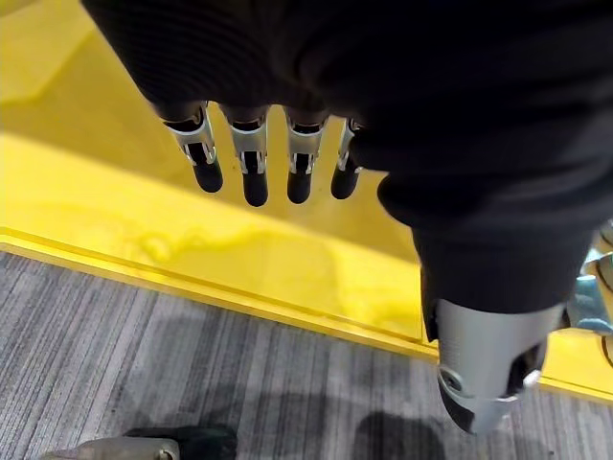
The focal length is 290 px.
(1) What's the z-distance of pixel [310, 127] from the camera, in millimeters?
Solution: About 128 mm.
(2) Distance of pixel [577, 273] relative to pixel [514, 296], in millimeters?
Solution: It's about 13 mm.
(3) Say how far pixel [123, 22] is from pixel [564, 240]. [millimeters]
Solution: ~100 mm
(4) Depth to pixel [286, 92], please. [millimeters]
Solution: Close to 89 mm.
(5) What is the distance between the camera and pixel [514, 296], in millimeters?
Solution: That's 63 mm.
